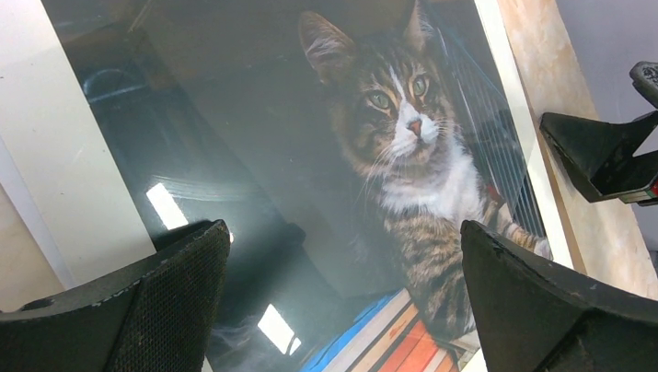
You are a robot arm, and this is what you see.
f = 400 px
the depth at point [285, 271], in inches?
7 inches.
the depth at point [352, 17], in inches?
8 inches.
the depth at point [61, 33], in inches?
5 inches.
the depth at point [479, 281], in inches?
5 inches.
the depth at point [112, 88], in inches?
5 inches.
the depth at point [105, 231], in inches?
5 inches.
